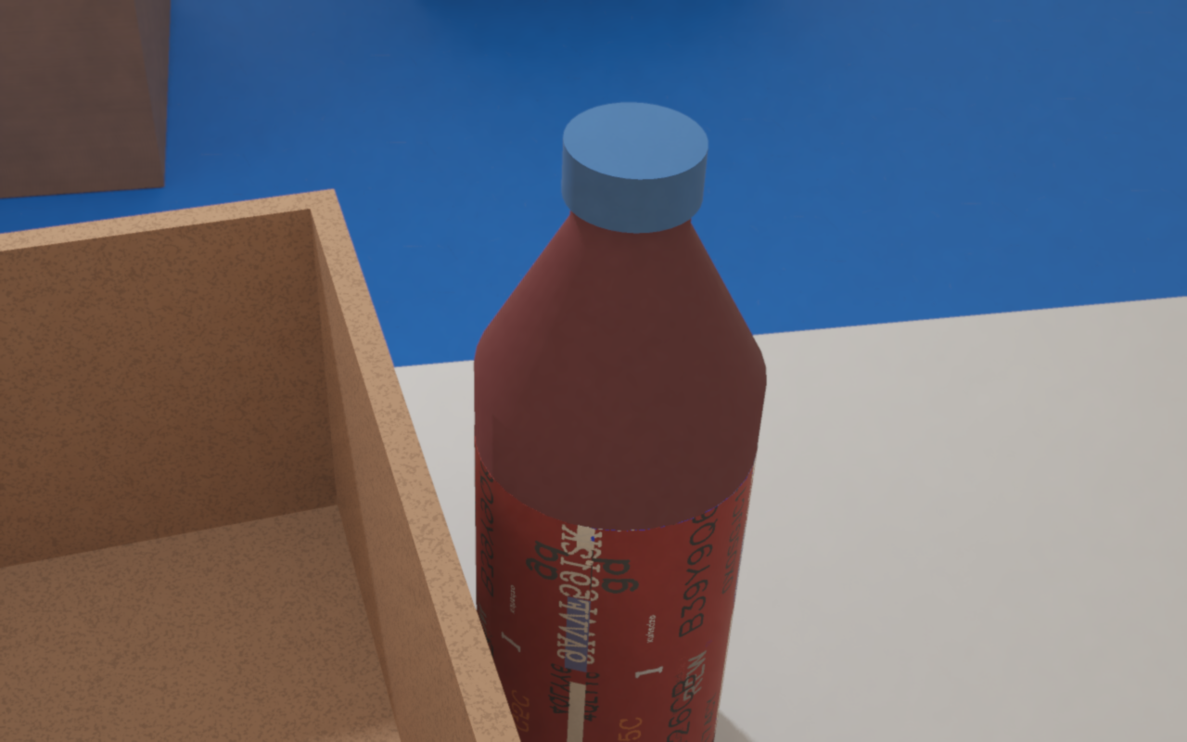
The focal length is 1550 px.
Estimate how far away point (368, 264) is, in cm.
168.7
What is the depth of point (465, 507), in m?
0.516
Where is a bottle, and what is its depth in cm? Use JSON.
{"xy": [616, 450], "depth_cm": 33.2}
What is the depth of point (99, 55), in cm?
166.2
